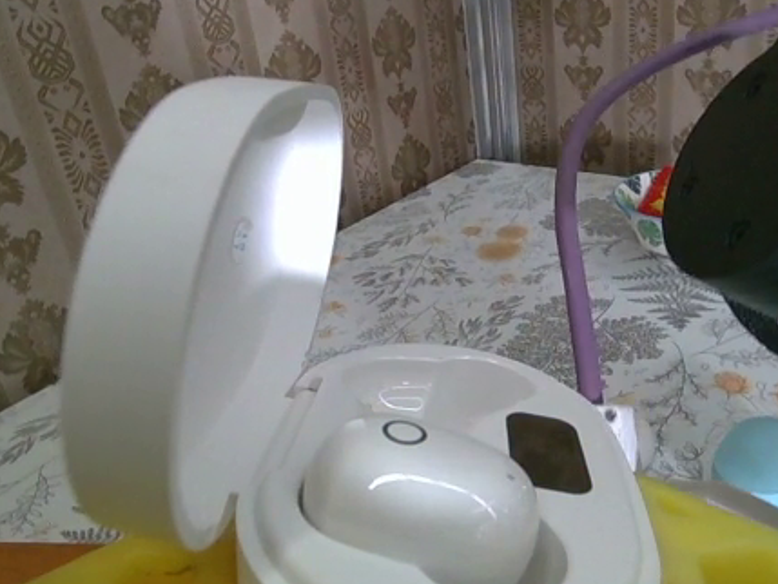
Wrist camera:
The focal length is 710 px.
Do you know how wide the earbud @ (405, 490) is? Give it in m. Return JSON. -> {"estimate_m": 0.013}
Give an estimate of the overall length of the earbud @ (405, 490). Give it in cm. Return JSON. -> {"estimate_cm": 2.0}
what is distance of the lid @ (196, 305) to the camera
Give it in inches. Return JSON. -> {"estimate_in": 1.8}
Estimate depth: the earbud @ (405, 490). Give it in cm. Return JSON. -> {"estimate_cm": 5.8}
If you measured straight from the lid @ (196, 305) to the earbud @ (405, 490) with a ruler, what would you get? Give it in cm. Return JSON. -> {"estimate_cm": 2.4}
